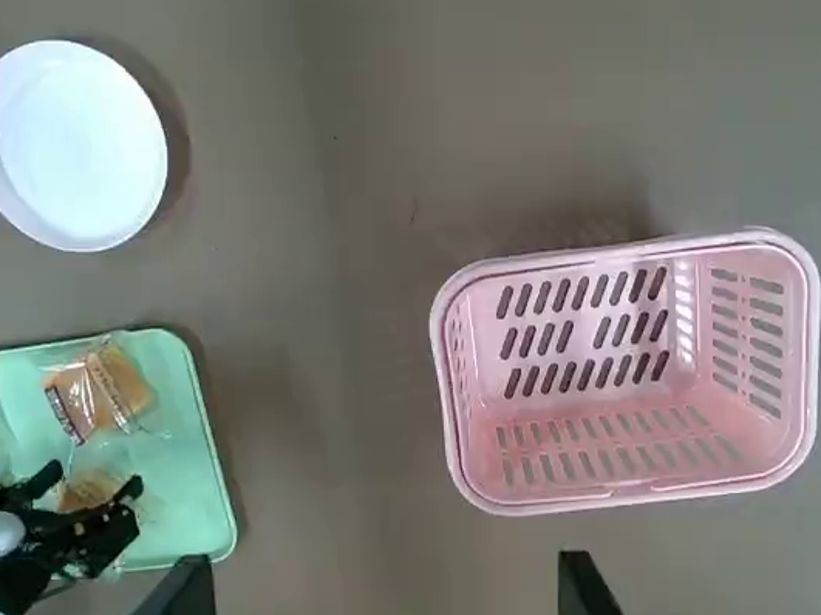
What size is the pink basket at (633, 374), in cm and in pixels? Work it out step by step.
Real span: about 27.4 cm
Opposite edges: (440, 395), (817, 352)
Apparent span = sqrt((817 - 440)^2 + (395 - 352)^2) = 379 px
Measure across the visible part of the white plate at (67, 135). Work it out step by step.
Real span: about 18.5 cm
Opposite edges: (68, 42), (68, 249)
Apparent span = 249 - 42 = 207 px
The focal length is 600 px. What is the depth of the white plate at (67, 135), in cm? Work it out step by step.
Distance from the camera = focal length * real span / apparent span = 600 * 18.5 / 207 = 53.6 cm
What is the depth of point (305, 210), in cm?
56.6
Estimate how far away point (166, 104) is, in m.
0.547
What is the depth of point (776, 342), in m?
0.459
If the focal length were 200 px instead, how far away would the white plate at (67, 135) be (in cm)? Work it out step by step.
Distance from the camera = focal length * real span / apparent span = 200 * 18.5 / 207 = 17.9 cm
